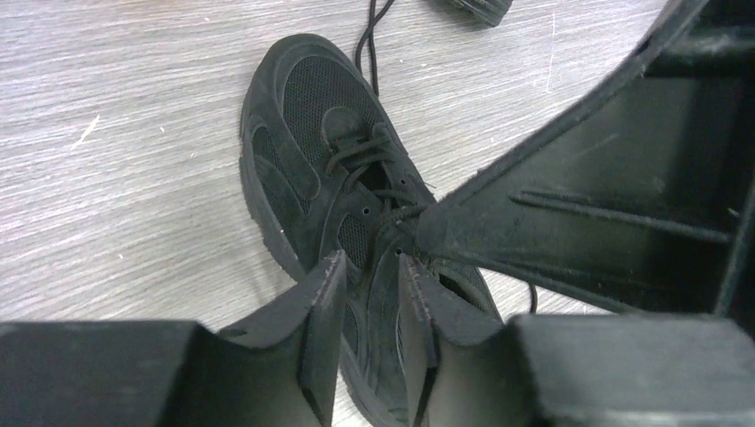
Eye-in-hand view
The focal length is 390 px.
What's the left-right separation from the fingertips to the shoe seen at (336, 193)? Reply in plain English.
The left/right gap between the gripper fingers and the shoe seen at (336, 193) measures 19 millimetres to the left.
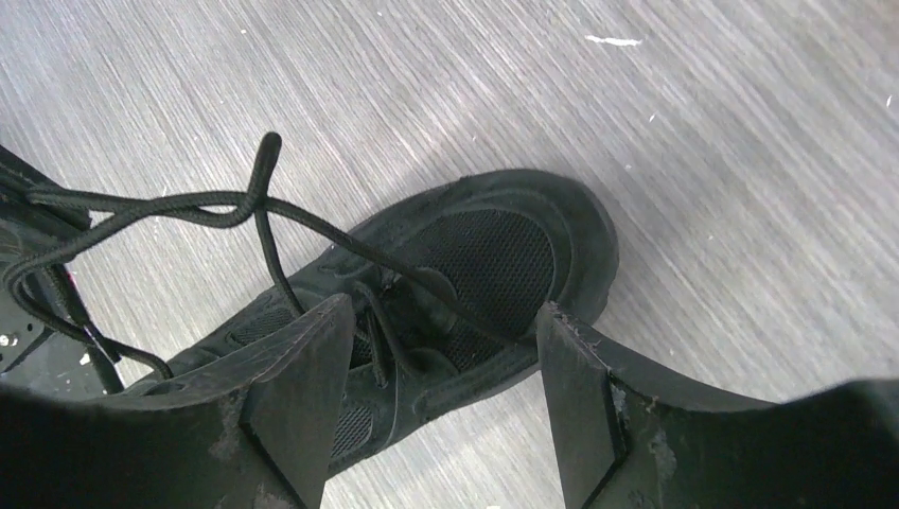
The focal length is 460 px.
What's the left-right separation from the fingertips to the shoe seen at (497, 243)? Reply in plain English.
The left/right gap between the gripper fingers and the shoe seen at (497, 243) measures 20 millimetres to the right.
